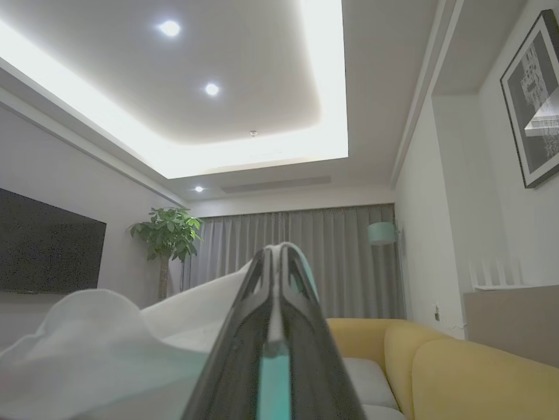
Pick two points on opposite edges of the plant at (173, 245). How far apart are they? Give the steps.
Real size ≈ 68.1 cm
Endpoints: (147, 258), (198, 235)
Apparent size = sqrt((198 - 147)^2 + (258 - 235)^2) = 56 px
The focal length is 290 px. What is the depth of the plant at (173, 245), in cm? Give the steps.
Distance from the camera = focal length * real size / apparent size = 290 * 68.1 / 56 = 352.7 cm
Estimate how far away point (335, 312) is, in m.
3.434
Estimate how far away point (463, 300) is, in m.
1.513
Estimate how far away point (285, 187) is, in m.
3.895
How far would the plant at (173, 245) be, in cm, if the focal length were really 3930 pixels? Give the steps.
Distance from the camera = focal length * real size / apparent size = 3930 * 68.1 / 56 = 4779.2 cm
